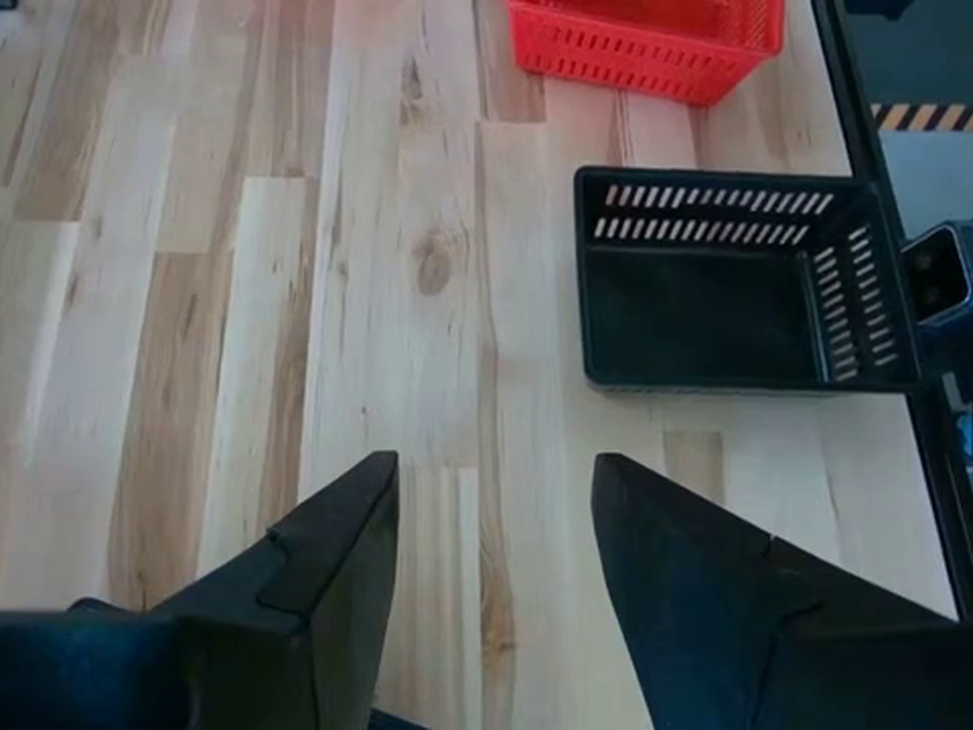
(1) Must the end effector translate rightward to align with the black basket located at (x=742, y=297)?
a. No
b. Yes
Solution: b.
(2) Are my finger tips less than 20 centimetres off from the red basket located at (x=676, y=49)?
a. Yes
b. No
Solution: b.
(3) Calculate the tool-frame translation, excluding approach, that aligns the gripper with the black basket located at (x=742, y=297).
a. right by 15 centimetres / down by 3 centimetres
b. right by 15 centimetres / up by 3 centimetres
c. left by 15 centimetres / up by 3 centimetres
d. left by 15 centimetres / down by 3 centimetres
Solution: a.
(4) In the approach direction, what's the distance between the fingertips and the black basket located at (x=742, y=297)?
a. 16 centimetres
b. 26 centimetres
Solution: b.
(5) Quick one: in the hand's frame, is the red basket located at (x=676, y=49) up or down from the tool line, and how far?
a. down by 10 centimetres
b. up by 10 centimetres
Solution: b.
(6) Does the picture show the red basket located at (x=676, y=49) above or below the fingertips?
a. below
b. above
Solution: b.
